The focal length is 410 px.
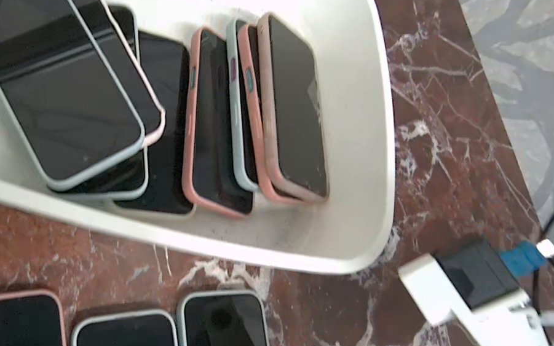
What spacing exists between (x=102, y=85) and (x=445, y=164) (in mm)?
431

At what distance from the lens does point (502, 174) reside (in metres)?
0.64

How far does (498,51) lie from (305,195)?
0.52 meters

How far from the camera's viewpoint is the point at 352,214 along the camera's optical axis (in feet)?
1.20

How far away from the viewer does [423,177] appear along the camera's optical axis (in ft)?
1.75

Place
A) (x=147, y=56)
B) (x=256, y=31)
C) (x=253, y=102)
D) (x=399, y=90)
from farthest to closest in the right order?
(x=399, y=90)
(x=256, y=31)
(x=253, y=102)
(x=147, y=56)

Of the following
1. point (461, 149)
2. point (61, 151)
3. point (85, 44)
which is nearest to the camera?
point (61, 151)

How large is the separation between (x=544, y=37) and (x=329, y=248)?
52.5cm

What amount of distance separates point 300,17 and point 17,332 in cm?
37.2

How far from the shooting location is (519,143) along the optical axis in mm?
736

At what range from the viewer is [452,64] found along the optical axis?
0.65 meters

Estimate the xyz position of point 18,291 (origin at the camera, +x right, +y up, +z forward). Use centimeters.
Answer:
(-16.5, -7.2, 22.9)

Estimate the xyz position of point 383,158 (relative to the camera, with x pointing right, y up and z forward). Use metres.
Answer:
(0.077, 0.009, 0.368)

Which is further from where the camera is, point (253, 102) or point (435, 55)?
point (435, 55)

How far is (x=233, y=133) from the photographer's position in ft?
1.14

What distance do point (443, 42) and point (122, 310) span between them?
0.55 m

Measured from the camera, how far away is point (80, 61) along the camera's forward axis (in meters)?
0.26

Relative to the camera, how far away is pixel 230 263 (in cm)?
34.0

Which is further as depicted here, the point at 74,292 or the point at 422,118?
the point at 422,118

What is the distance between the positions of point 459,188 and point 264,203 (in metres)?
0.29

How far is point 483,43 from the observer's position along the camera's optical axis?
2.515 feet

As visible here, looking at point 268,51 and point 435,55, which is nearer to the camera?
point 268,51

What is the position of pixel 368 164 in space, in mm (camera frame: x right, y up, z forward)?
(68, 5, 377)
